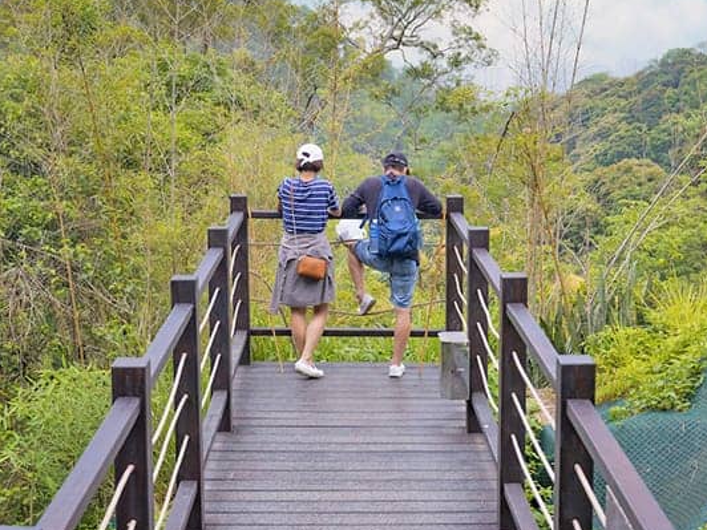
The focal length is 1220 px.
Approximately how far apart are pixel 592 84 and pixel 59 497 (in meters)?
8.55

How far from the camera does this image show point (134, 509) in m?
3.11

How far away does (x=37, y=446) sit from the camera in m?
7.47

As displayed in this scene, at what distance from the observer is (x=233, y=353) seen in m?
5.93

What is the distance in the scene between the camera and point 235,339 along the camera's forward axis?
6551 millimetres

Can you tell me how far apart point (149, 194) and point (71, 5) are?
2.12 metres

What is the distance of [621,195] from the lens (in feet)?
39.0

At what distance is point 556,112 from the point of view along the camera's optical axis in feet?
24.4

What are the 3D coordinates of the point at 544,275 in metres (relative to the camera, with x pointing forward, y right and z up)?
(8.39, 1.31, -0.07)

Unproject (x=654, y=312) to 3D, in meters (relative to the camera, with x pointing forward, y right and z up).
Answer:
(7.70, 1.90, -0.30)

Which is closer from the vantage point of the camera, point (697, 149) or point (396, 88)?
point (697, 149)

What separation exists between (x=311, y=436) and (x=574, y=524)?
8.36 ft

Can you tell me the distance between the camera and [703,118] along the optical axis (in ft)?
29.6

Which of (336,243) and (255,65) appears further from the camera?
(255,65)

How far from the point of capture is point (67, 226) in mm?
9951

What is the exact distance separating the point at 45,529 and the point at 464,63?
16.7 meters

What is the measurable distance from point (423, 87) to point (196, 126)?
6813mm

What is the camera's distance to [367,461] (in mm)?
5219

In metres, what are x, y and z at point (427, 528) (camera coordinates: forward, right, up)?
(4.47, 0.27, -0.96)

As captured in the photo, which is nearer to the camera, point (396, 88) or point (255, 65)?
point (255, 65)

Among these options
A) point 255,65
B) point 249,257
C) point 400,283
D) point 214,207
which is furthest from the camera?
point 255,65

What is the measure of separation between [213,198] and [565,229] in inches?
105

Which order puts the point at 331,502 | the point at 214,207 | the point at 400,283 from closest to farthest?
1. the point at 331,502
2. the point at 400,283
3. the point at 214,207
